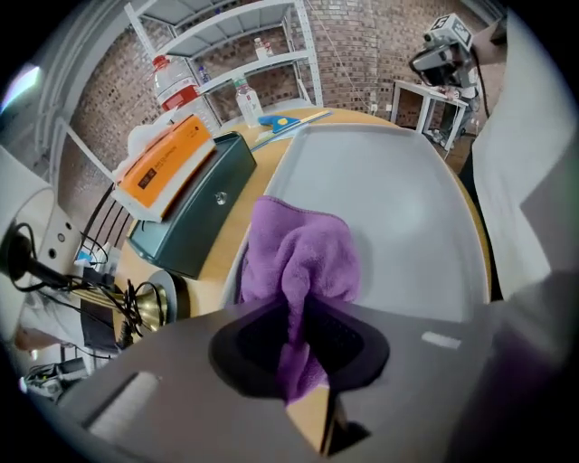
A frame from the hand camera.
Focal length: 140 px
line length the tray at (398, 218) to the cloth at (302, 257) (millimeters) = 124
line length pixel (256, 146) to pixel (342, 161) (millimeters) = 235
line length pixel (331, 137) to pixel (367, 118) (millimeters) = 211
line length pixel (232, 243) to pixel (223, 255) (millimeters) = 21
foreground pick, the tray at (398, 218) vs the cloth at (302, 257) = cloth
closest between pixel (348, 134) and pixel (232, 243) = pixel (232, 243)
